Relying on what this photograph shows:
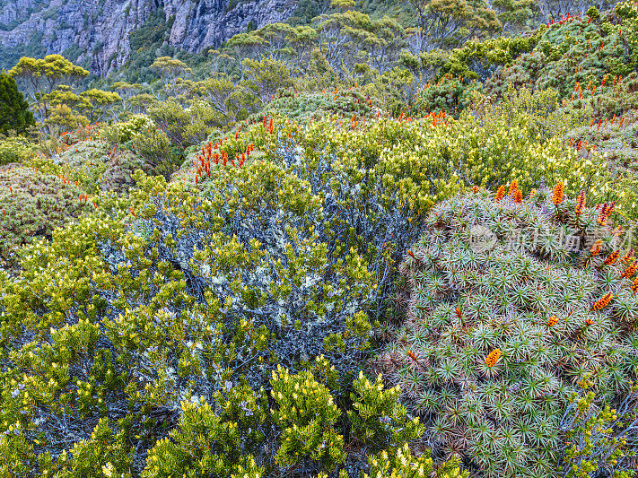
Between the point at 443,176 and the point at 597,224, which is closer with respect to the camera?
the point at 597,224

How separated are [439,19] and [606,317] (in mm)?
33832

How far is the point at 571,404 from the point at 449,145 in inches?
179

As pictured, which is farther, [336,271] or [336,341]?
[336,271]

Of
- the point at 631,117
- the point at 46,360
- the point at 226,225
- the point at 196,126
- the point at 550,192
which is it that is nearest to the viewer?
the point at 46,360

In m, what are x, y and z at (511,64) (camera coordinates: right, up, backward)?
(10.55, 9.63, -17.92)

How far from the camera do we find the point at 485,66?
18958mm

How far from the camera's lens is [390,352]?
412 cm

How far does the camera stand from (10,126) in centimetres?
2621

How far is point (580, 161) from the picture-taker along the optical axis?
6.50 meters

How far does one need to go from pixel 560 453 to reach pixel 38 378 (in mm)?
5585

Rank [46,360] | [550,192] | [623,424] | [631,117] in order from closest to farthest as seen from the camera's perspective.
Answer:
1. [623,424]
2. [46,360]
3. [550,192]
4. [631,117]

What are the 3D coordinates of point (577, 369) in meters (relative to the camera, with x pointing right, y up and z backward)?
(2.63, -1.34, -3.34)

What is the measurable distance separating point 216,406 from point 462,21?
1399 inches

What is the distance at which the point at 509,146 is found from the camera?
20.8 ft

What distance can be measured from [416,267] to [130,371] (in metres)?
4.16

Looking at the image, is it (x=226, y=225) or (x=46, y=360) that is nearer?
(x=46, y=360)

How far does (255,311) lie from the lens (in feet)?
13.8

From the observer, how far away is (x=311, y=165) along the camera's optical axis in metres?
6.23

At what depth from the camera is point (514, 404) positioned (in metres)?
3.34

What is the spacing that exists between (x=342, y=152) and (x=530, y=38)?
19676mm

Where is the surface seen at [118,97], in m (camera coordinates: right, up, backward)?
(-27.12, 19.20, -42.48)

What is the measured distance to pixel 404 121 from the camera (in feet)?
27.7
